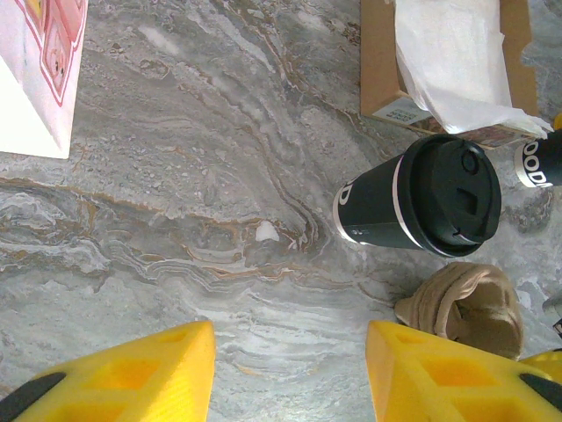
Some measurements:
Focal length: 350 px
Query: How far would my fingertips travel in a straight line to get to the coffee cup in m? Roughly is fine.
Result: It measures 0.16 m.
